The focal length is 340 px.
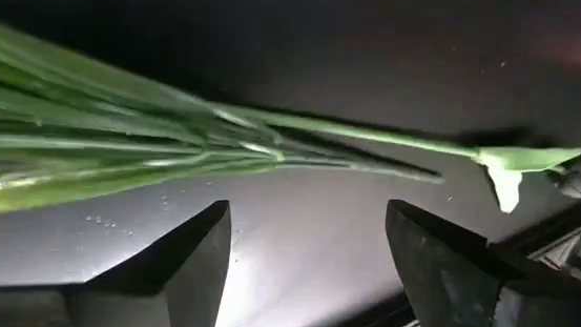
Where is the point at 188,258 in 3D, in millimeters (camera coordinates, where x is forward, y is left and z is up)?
(66, 20, -18)

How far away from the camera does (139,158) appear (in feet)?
0.38

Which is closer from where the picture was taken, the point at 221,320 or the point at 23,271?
the point at 23,271

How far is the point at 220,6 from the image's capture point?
0.10m

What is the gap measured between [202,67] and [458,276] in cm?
9.3

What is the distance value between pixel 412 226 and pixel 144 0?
95 millimetres

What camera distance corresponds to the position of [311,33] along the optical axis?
12.3cm

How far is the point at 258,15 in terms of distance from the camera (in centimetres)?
11.1

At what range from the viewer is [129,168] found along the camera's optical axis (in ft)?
0.38

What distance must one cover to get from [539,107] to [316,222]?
0.18 metres

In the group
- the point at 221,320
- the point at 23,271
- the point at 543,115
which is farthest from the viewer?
the point at 543,115

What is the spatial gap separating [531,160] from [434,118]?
11.0 centimetres

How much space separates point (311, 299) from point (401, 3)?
182mm

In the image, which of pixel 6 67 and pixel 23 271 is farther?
pixel 23 271

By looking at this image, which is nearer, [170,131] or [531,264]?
[531,264]

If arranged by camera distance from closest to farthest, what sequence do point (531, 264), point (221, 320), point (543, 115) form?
point (531, 264), point (221, 320), point (543, 115)

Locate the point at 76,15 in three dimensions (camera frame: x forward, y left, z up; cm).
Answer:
(8.8, 5.7, 3.9)

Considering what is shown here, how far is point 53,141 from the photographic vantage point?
10.0 cm

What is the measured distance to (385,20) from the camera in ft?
0.45

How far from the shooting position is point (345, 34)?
131 millimetres

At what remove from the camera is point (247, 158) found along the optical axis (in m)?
0.14

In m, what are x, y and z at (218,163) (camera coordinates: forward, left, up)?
(0.132, 0.028, 0.000)

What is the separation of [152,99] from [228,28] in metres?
0.03
